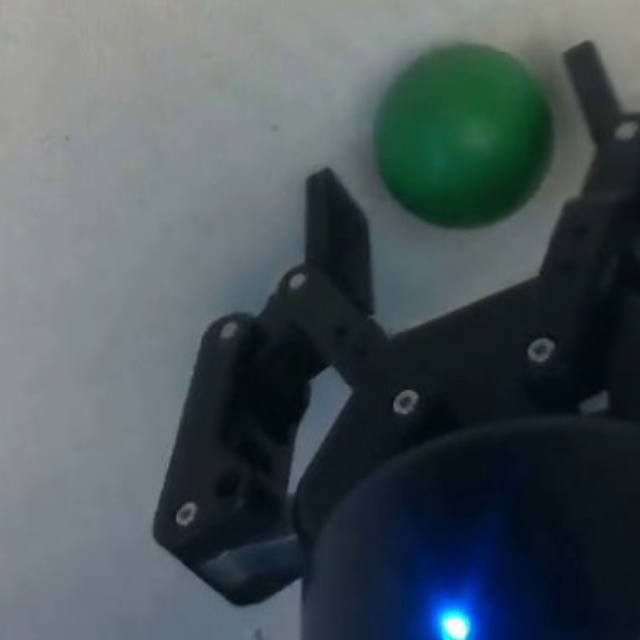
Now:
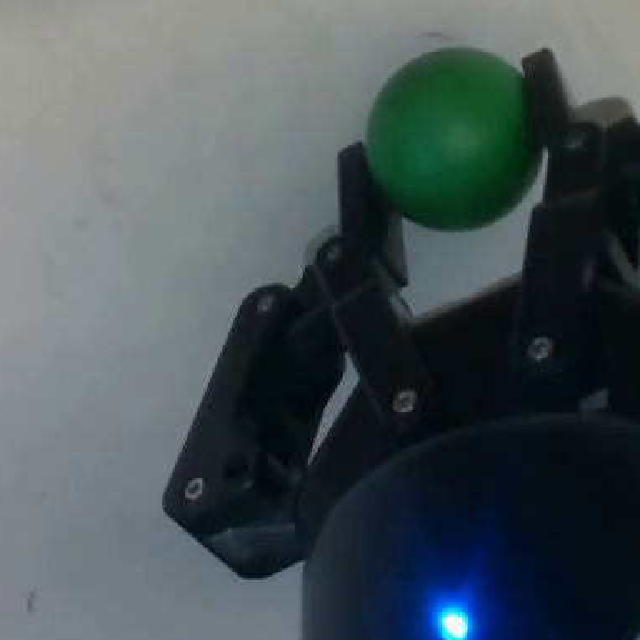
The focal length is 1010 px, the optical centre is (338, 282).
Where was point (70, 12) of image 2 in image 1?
out of view
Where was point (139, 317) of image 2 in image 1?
out of view
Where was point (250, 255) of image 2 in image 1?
[97, 287]
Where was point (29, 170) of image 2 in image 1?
out of view
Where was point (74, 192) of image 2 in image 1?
out of view
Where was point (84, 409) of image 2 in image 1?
out of view
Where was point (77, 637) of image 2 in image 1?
out of view
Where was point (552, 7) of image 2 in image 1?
out of view
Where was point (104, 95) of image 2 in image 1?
out of view
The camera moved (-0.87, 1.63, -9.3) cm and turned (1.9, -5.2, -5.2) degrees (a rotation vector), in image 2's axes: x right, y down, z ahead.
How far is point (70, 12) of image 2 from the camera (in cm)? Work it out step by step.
Match in image 1: out of view, so can't triangulate
Depth by eye ≈ 32.4 cm
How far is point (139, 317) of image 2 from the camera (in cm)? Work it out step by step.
Match in image 1: out of view, so can't triangulate
Depth by eye ≈ 39.9 cm
